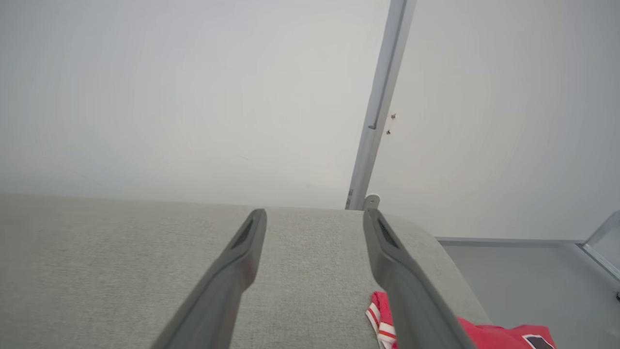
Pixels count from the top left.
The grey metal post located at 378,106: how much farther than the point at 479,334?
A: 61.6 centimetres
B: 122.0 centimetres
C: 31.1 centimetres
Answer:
C
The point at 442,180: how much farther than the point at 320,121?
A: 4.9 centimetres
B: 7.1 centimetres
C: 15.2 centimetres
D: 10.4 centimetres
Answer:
C
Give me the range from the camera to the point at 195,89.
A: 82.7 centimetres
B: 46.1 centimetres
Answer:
B
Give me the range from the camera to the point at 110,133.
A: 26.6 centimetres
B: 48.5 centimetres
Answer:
B
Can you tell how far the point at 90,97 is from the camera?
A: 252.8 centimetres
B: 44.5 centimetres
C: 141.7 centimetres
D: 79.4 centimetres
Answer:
B
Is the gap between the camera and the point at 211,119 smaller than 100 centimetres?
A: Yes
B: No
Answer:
A
